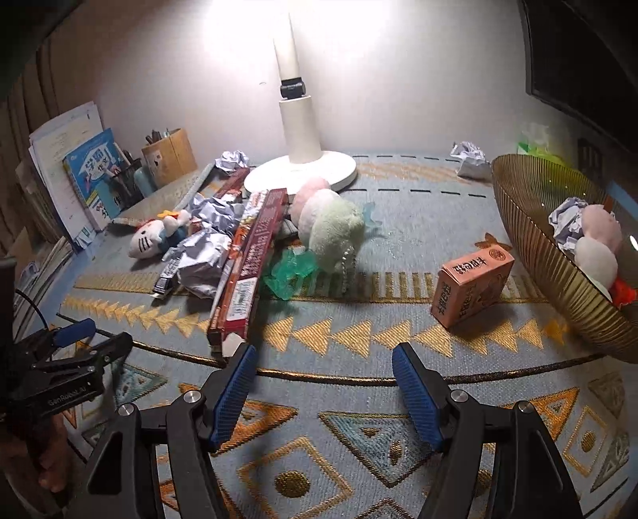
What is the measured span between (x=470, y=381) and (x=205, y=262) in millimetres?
199

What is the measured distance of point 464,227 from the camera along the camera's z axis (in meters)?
0.21

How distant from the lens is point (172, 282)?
0.20m

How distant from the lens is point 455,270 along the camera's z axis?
0.13 metres

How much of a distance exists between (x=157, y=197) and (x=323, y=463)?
1.411 ft

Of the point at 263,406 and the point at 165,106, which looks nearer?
the point at 263,406

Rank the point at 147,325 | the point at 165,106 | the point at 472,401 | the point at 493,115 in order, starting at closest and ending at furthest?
the point at 472,401 < the point at 147,325 < the point at 493,115 < the point at 165,106

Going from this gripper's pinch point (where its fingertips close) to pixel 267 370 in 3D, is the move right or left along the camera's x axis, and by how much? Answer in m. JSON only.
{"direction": "left", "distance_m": 0.035}

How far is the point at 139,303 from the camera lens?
0.667ft

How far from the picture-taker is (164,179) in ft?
1.14

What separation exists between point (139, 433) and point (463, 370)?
0.534 ft

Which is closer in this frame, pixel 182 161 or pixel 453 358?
pixel 453 358

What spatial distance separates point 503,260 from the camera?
125 mm

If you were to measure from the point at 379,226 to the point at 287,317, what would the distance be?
0.414ft

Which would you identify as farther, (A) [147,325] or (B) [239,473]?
(A) [147,325]

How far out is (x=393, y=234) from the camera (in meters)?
0.22

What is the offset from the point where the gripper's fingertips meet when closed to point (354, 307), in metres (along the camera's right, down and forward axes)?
(0.022, -0.020, 0.040)

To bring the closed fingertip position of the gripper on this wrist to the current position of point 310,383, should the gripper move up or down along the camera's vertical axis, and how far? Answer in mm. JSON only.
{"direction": "down", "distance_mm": 22}

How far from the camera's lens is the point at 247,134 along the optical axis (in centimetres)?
36.8

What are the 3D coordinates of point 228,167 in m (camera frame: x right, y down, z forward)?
(-0.158, -0.197, 0.365)

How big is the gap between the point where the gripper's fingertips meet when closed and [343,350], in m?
0.02

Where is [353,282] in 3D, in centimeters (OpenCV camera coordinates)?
(2.4, -0.1, 18.6)

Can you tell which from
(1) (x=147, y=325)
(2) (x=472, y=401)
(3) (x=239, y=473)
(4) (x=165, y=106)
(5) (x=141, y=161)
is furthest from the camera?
(5) (x=141, y=161)

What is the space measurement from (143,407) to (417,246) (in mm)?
260

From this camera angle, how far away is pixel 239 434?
0.385 feet

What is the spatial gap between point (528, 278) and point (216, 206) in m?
0.30

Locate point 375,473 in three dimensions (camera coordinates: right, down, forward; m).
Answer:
(0.028, 0.097, 0.096)
